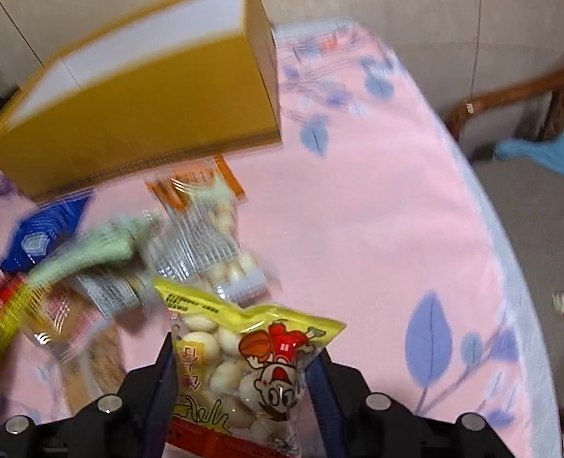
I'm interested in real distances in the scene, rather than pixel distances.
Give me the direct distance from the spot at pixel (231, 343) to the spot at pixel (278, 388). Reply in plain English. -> A straight line from the spot at pixel (231, 343) to the spot at pixel (278, 388) would be 2.1 cm long.
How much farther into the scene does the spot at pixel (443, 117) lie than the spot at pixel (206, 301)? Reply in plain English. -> Behind the spot at pixel (206, 301), at a greater camera distance, sits the spot at pixel (443, 117), by 55.3 cm.
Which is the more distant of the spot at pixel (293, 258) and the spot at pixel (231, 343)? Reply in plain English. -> Between the spot at pixel (293, 258) and the spot at pixel (231, 343), the object deeper in the scene is the spot at pixel (293, 258).
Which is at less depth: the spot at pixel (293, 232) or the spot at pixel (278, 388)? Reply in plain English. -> Weighing the spot at pixel (293, 232) against the spot at pixel (278, 388) for camera distance, the nearer is the spot at pixel (278, 388).
